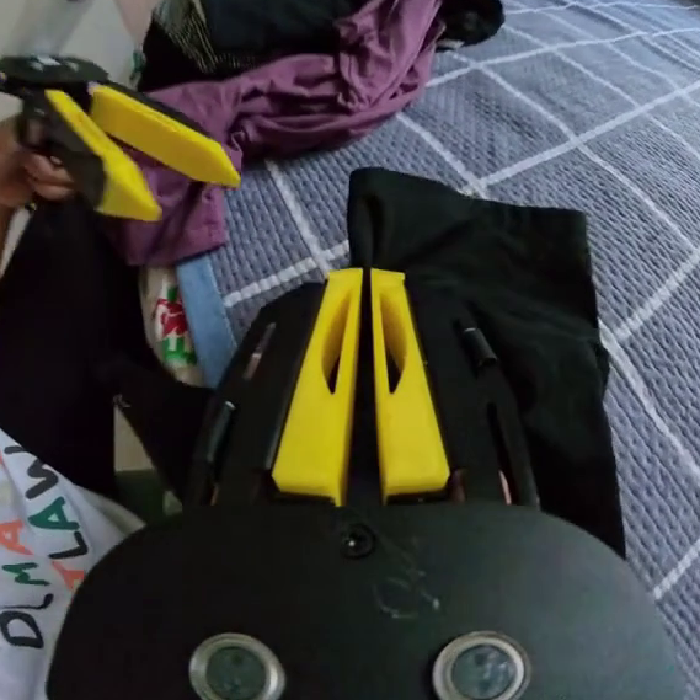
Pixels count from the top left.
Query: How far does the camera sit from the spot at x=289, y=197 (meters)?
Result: 0.326 m
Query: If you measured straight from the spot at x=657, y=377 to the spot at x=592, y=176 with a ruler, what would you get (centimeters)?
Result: 23.0 cm
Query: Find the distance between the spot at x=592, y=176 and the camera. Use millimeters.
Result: 290 mm
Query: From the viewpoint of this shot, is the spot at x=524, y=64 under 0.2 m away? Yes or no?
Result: no
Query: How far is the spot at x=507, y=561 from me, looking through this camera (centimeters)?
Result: 4.8 cm
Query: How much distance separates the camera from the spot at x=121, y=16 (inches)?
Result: 24.3 in
